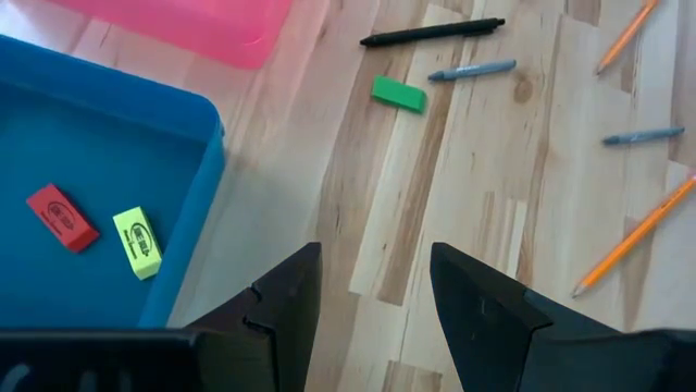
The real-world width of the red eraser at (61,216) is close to 22 millimetres.
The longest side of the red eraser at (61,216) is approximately 53 millimetres.
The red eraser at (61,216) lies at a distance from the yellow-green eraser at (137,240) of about 55 millimetres.
